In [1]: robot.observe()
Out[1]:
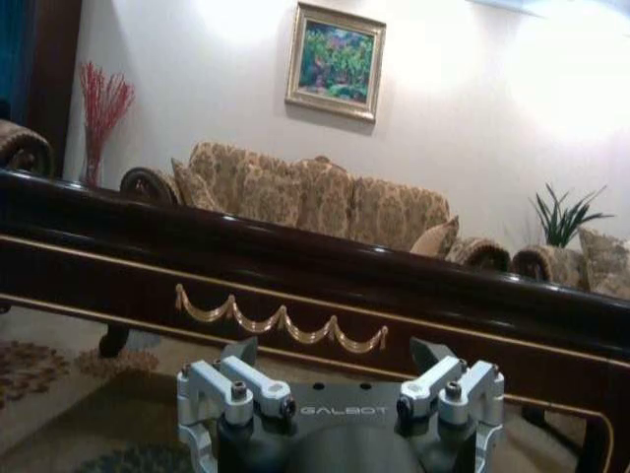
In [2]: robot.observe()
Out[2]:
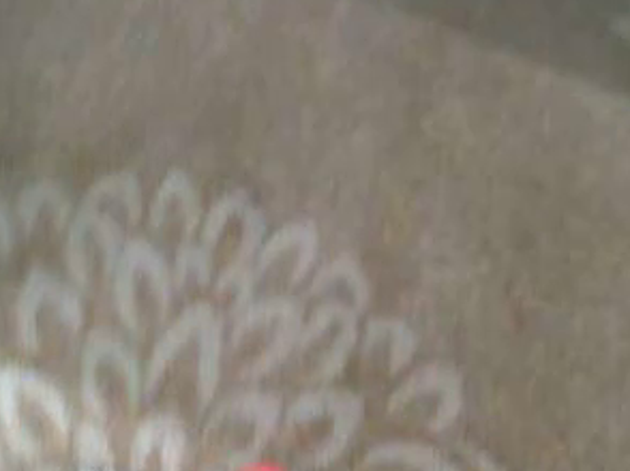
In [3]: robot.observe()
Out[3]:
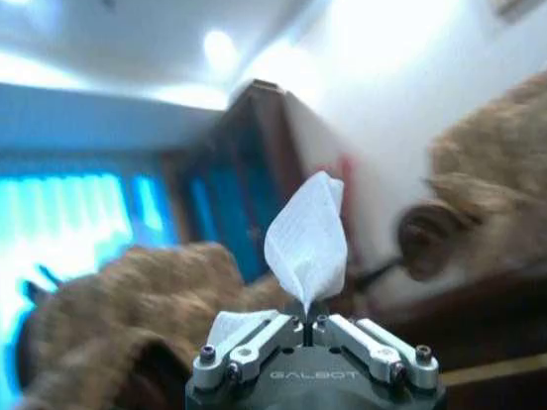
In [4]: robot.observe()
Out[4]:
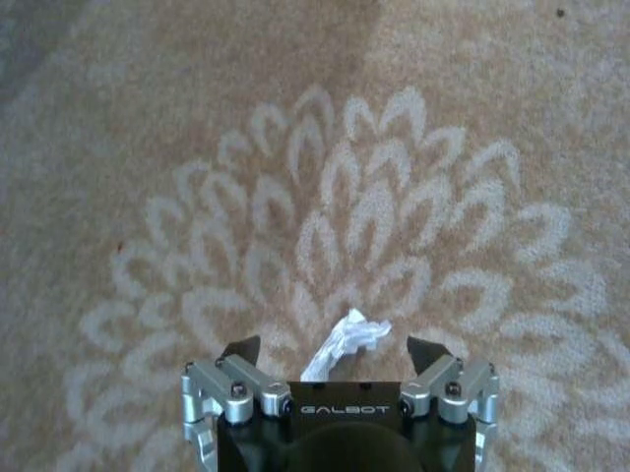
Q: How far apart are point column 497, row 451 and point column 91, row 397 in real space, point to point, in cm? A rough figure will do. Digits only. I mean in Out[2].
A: 25
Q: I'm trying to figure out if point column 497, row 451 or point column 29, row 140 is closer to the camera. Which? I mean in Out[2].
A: point column 497, row 451
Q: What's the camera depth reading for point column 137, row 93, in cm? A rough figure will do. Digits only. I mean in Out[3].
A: 299
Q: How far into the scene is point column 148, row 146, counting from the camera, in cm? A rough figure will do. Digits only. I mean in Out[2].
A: 52
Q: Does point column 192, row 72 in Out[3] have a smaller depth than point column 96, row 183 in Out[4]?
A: nope
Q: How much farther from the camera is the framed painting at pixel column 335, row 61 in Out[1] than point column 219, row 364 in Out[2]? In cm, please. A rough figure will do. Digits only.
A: 231
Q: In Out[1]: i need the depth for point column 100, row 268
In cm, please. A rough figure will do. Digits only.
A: 67
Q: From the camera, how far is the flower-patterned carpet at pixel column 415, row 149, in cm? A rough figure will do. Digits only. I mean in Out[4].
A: 30
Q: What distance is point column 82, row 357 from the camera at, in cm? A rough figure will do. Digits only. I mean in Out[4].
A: 27
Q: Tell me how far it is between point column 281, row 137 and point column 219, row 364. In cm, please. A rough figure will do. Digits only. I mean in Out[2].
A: 17
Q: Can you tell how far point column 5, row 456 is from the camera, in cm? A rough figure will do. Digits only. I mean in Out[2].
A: 37
